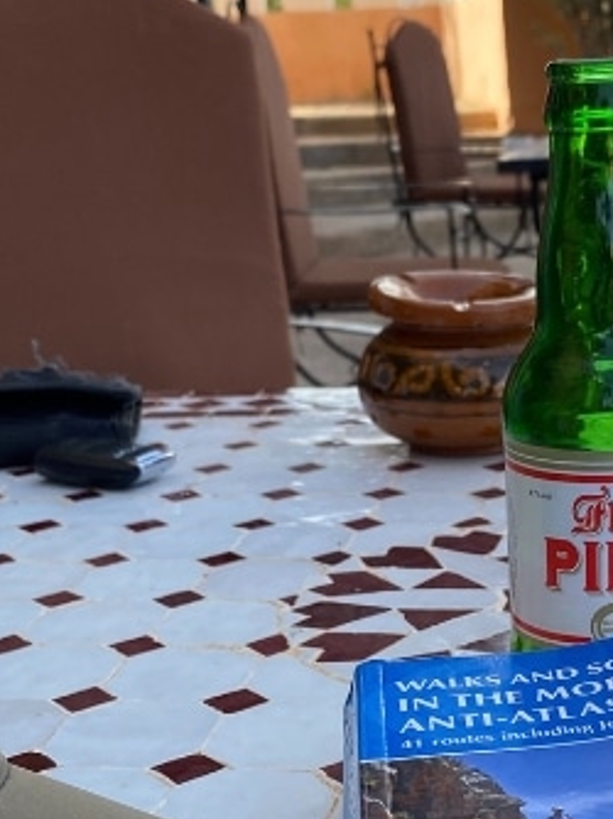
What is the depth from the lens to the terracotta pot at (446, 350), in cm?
135.5
